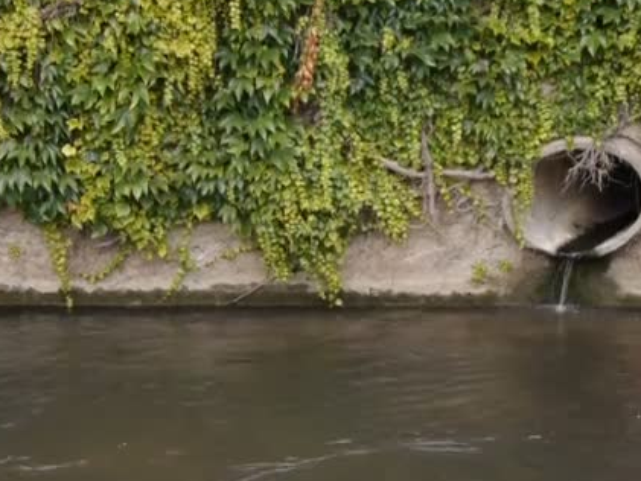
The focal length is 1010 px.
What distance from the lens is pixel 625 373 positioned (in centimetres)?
724

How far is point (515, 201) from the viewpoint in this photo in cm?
831

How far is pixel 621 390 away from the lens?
6.97m

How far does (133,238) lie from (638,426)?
4153 mm

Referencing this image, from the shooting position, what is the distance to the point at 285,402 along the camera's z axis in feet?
22.4

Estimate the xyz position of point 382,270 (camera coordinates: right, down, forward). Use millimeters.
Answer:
(527, 251, 8529)

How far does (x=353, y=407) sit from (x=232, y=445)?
93 centimetres

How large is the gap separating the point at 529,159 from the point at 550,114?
39cm

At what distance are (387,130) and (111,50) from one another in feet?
7.34

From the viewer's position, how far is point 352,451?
6.18m

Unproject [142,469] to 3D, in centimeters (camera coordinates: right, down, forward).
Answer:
(-105, 135, 597)

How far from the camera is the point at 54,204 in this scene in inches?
320

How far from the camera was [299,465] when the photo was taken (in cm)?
602

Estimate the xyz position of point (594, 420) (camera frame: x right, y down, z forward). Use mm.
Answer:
(1777, 1170, 6548)

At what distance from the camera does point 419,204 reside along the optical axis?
27.4 feet

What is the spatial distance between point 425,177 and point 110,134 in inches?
100

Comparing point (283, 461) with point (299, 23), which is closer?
point (283, 461)

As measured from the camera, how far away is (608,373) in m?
7.26

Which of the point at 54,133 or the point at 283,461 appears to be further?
the point at 54,133

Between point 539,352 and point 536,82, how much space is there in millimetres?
2159

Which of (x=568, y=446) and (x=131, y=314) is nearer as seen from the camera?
(x=568, y=446)
